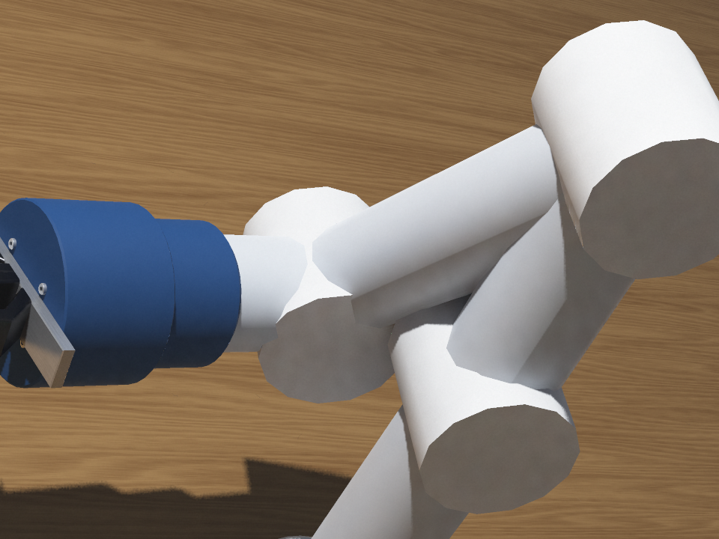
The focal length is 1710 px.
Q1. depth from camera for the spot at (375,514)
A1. roughly 806 millimetres

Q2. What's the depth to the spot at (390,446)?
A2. roughly 796 millimetres

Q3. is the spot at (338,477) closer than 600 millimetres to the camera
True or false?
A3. false

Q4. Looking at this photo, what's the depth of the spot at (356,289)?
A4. roughly 788 millimetres

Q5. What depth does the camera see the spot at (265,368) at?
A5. roughly 815 millimetres

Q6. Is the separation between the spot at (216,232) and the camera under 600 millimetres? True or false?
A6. false

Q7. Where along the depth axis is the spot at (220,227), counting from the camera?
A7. roughly 1131 millimetres

